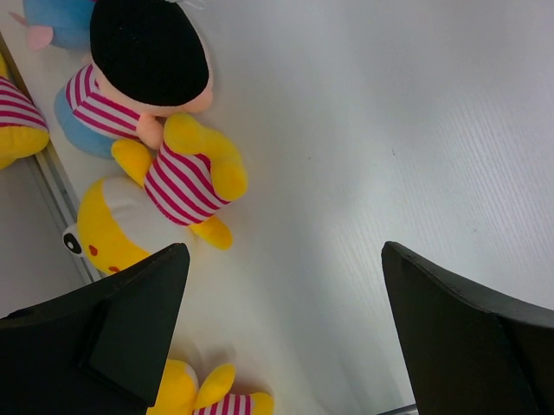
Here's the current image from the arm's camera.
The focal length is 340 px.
Question: Is the loose boy doll located at x=148, y=52 left or right of the robot hand?
Answer: left

Question: Estimate how much forward motion is left before the fingertips draw level with the loose boy doll located at x=148, y=52. Give it in m.
Answer: 0.200

